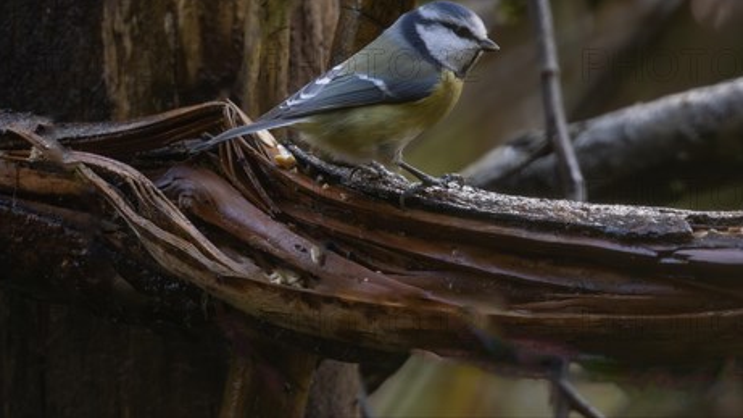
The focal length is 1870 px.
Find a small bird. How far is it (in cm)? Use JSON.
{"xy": [384, 87], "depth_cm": 63.6}
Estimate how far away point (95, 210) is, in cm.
52.7
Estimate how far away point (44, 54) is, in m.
0.60
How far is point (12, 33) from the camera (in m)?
0.60
